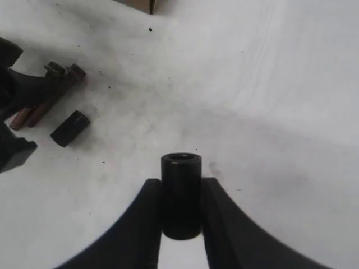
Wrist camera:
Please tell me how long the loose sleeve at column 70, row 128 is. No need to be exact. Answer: about 35 millimeters
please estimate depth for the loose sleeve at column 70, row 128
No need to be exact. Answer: about 257 millimeters
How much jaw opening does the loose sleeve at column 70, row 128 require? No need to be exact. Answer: about 18 millimeters
